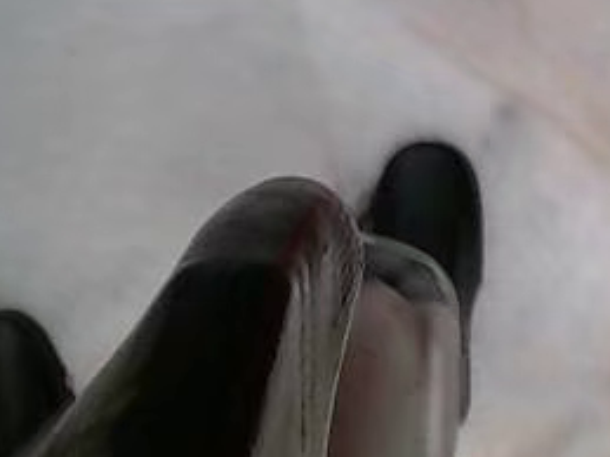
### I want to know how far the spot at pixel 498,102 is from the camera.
Roughly 60.7 cm from the viewpoint.

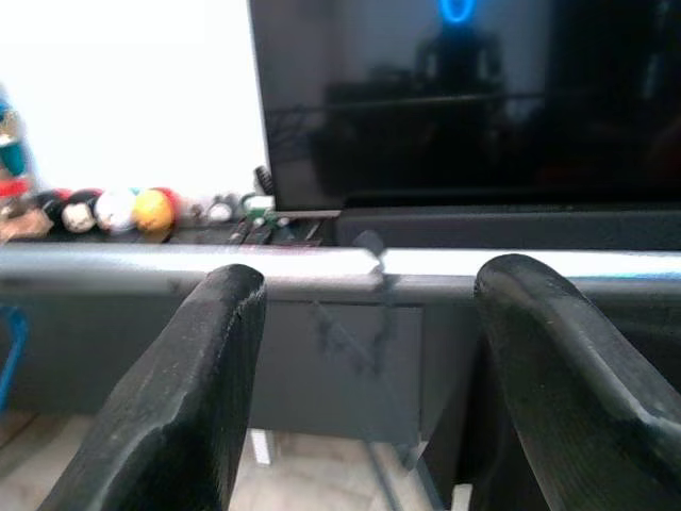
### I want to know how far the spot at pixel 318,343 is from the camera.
Roughly 78.0 cm from the viewpoint.

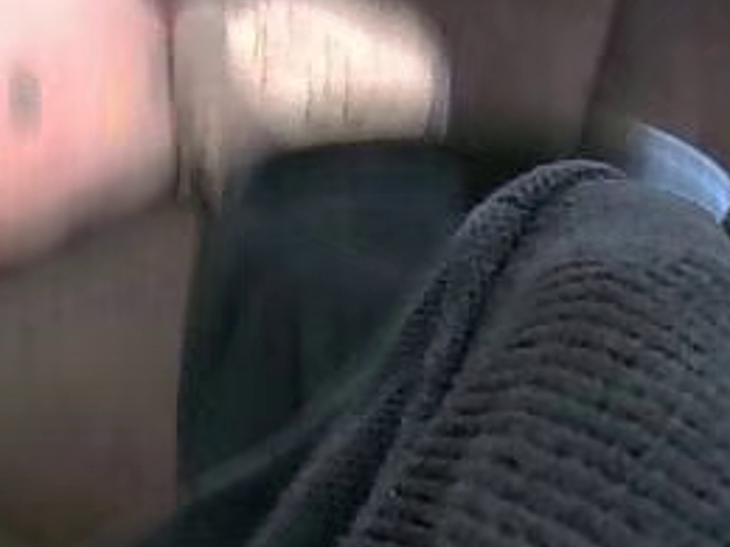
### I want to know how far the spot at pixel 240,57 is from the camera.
Roughly 118.6 cm from the viewpoint.

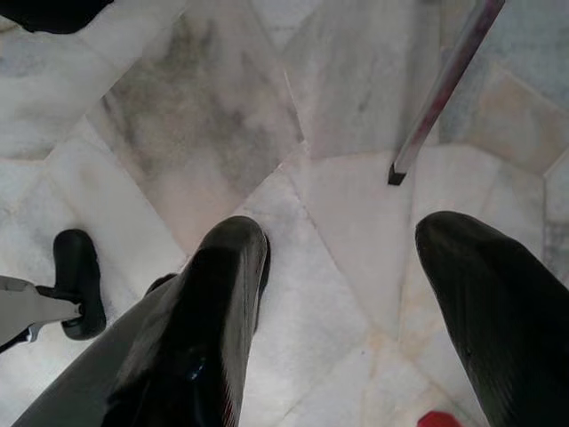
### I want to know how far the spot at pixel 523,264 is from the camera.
Roughly 6.5 cm from the viewpoint.

